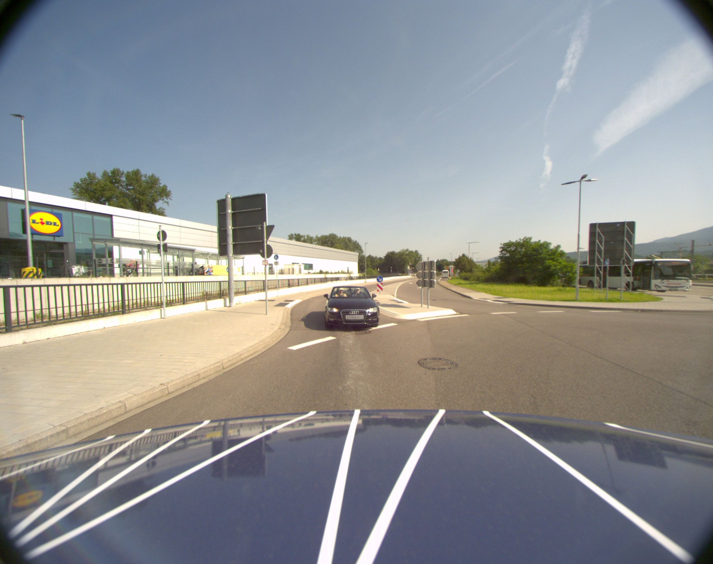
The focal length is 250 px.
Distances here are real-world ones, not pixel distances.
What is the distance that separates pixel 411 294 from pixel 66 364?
24686 millimetres

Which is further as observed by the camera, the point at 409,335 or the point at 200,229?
the point at 200,229

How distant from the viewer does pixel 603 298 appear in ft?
54.4

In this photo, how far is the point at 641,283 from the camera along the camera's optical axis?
2298 centimetres

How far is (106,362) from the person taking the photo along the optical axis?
492 cm

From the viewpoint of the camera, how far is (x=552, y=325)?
9471 millimetres

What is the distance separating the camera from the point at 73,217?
2208 centimetres

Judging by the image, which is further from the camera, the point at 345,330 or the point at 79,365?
the point at 345,330

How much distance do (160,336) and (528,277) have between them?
41533 millimetres

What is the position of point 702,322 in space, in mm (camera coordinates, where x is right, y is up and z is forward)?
(14241, -1538, 10336)

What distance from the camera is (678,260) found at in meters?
21.5

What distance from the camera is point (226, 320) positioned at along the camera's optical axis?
9.68 meters

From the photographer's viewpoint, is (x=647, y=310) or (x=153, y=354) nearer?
(x=153, y=354)

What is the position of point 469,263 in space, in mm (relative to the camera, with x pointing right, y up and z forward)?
(27907, 5237, 62583)

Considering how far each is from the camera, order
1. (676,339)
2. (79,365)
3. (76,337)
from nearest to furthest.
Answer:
(79,365)
(76,337)
(676,339)

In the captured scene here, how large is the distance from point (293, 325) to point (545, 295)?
20784 mm

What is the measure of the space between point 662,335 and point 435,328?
670cm

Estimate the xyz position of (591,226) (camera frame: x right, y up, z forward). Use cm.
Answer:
(1973, 495, 2119)

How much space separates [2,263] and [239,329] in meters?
13.1

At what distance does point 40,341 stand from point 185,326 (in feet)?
9.98

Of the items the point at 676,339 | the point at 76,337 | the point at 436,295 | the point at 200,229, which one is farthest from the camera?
the point at 200,229

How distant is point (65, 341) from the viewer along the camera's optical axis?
6279 mm

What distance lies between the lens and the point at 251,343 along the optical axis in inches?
250
